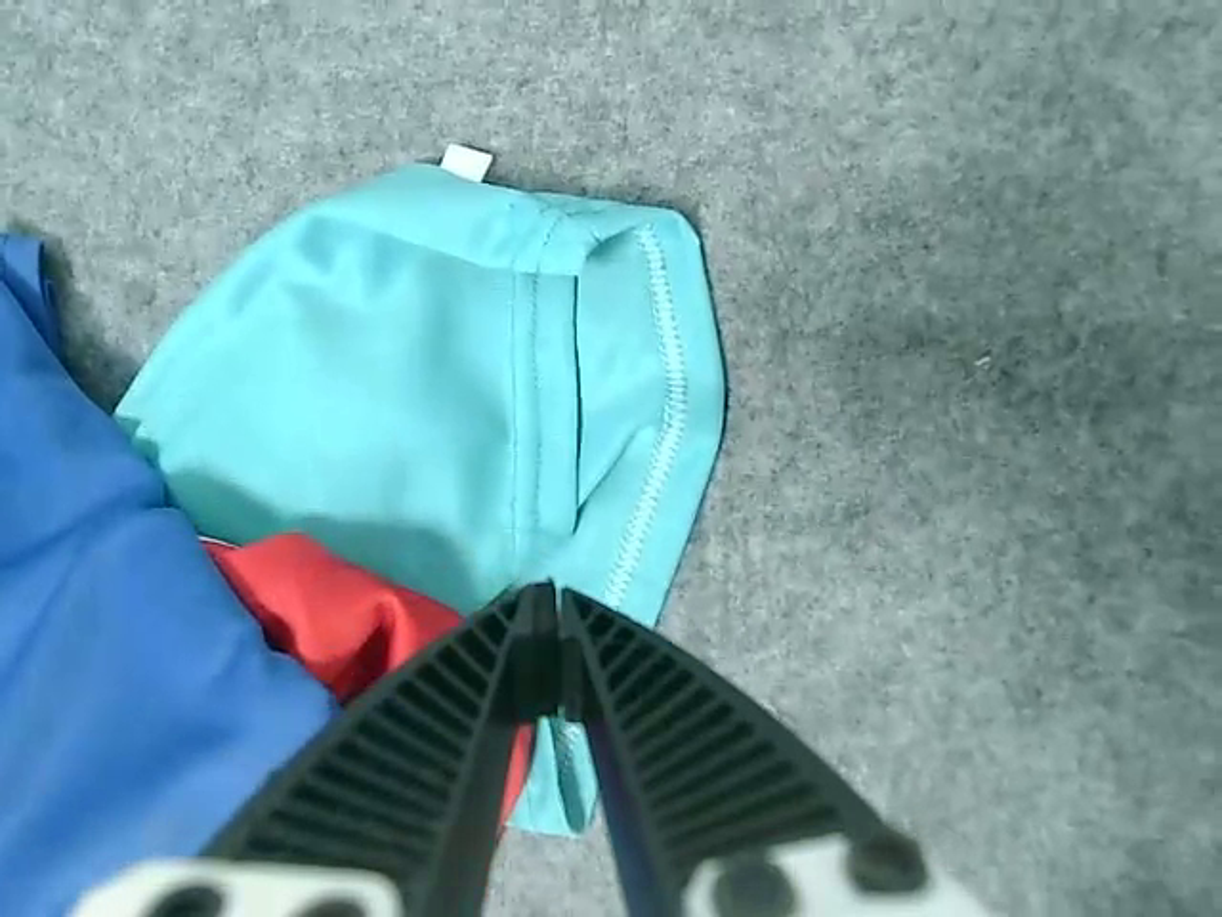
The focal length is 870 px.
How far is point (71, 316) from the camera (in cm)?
24.5
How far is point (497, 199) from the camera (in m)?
0.209
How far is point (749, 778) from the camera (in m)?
0.089
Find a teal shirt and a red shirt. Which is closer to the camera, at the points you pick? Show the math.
Teal shirt: pixel (440, 383), depth ≈ 21.5 cm
Red shirt: pixel (337, 610), depth ≈ 19.0 cm
Compare the depths: 19.0 < 21.5
Closer: red shirt
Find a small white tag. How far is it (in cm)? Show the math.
Position in the image: (466, 159)
Opposite edges: (442, 154), (488, 169)
Apparent size = √((488 - 442)² + (169 - 154)²) = 48 px
Real size ≈ 1.2 cm
Depth = focal length · real size / apparent size = 870 · 1.2 / 48 = 21.8 cm
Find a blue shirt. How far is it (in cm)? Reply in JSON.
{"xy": [98, 667], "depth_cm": 19.3}
